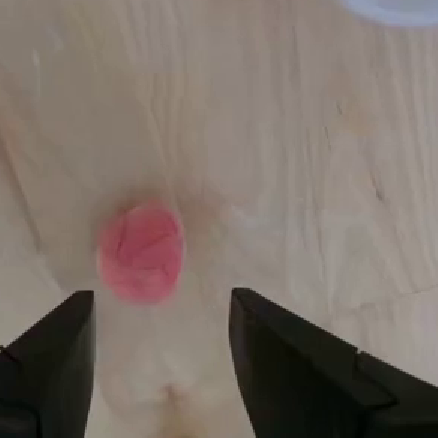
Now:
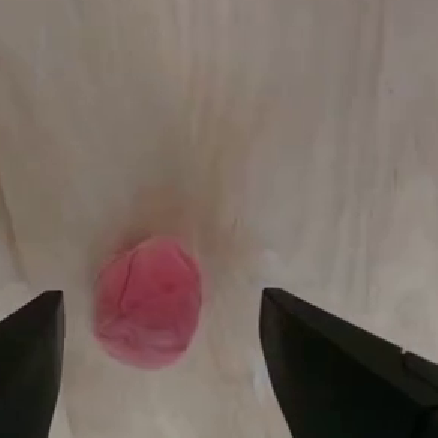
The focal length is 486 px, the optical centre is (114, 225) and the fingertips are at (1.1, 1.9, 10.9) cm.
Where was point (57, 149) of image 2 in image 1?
[57, 144]
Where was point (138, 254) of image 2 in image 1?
[129, 217]
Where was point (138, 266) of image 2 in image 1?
[130, 224]
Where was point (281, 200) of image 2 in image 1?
[237, 164]
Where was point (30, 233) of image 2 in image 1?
[45, 212]
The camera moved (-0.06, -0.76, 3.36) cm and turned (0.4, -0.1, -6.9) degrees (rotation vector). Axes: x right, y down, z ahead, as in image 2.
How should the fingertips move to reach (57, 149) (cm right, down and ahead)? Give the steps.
Same point in image 1: (57, 144)
Lens distortion: small, but there's too little parallax to triangulate reliably
Depth by eye ≈ 11.4 cm
Right of the camera = (x − centre x) × depth ÷ focal length = (57 − 114) × 11.4 ÷ 486 = -1.3 cm
Down from the camera = (y − centre y) × depth ÷ focal length = (149 − 225) × 11.4 ÷ 486 = -1.8 cm
Offset = (right, down, depth) − fingertips = (-1.3, -1.8, 11.4) − (1.1, 1.9, 10.9) = (-2.4, -3.7, 0.5) cm
Between the fingers? no
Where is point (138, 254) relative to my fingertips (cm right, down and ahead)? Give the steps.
Same point in image 1: (129, 217)
Lens distortion: small
Without the rotation = (129, 217) rotated by (-0.4, 0.1, 6.9) degrees = (130, 222)
Parallax in y = 222 − 254 = -32 px
Pixels from centre = 222 − 225 = -3 px
Depth = (focal length × move down − pixels from centre × move ahead) ÷ parallax = (486 × (-0.76) − (-3) × 3.36) ÷ (-32) = (-369.36 − (-10.08)) ÷ (-32) = -359.28 ÷ (-32) = 11.2 cm
Right of the camera = (x − centre x) × depth ÷ focal length = (138 − 114) × 11.2 ÷ 486 = 0.6 cm
Down from the camera = (y − centre y) × depth ÷ focal length = (254 − 225) × 11.2 ÷ 486 = 0.7 cm
Offset = (right, down, depth) − fingertips = (0.6, 0.7, 11.2) − (1.1, 1.9, 10.9) = (-0.5, -1.2, 0.3) cm
Between the fingers? maybe
